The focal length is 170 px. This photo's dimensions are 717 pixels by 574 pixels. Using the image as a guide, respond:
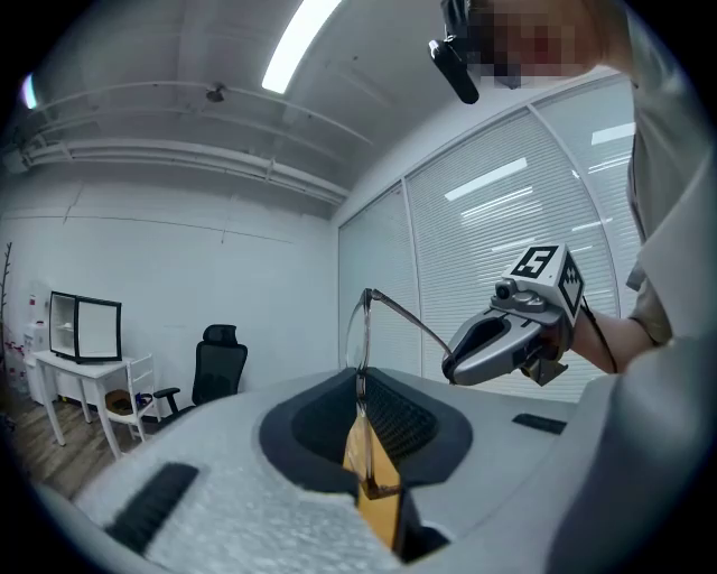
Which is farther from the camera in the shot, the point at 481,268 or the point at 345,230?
the point at 345,230

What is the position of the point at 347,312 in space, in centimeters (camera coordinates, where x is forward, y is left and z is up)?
(180.2, 12.2, -28.1)

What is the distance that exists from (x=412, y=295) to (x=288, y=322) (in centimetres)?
140.0

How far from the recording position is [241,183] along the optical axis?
1.711 meters

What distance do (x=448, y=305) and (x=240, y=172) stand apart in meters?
2.296

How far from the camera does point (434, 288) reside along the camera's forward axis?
1047 millimetres

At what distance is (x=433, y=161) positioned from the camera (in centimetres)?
108.2

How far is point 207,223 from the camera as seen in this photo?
1444 mm

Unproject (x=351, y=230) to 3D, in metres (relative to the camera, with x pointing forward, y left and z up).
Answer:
(1.906, 0.092, 0.650)

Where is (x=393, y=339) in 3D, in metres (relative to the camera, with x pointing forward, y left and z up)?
(1.270, -0.270, -0.414)

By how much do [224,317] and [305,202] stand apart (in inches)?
71.85

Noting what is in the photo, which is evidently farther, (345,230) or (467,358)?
(345,230)

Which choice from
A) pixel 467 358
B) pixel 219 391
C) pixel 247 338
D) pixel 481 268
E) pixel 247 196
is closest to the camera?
pixel 467 358

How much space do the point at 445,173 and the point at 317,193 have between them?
1.468 m

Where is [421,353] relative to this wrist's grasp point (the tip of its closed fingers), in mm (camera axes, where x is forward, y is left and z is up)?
(947, -414, -403)

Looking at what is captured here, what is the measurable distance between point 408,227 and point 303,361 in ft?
5.877

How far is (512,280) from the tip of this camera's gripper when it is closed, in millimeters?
193

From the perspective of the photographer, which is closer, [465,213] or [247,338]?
[465,213]

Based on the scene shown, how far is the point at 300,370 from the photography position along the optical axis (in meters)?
1.792

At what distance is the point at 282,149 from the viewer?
6.146 ft

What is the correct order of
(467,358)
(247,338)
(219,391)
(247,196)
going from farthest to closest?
(247,196) → (247,338) → (219,391) → (467,358)

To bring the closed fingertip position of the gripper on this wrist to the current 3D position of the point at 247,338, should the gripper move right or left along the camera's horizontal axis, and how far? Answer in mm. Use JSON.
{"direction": "left", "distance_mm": 1189}

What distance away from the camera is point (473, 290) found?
2.781 feet

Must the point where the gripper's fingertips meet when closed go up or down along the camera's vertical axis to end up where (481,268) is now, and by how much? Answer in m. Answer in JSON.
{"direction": "up", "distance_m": 0.152}

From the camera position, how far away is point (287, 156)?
6.240ft

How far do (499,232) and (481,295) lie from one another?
0.362m

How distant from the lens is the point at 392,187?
140.1 centimetres
